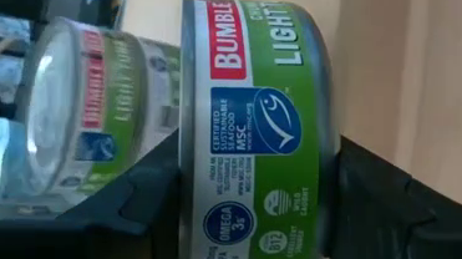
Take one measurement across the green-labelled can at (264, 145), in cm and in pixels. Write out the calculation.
Physical size: about 3.3 cm
Edge pixels: (181, 145), (334, 145)
Size in the image = 334 - 181 = 153 px
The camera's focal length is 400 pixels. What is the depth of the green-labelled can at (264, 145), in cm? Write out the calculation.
Distance = focal length * physical size / size in the image = 400 * 3.3 / 153 = 8.6 cm
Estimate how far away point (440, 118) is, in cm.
25.0
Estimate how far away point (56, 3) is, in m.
2.979
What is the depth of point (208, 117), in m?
0.085
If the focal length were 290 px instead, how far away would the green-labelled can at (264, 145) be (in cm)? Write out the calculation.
Distance = focal length * physical size / size in the image = 290 * 3.3 / 153 = 6.3 cm
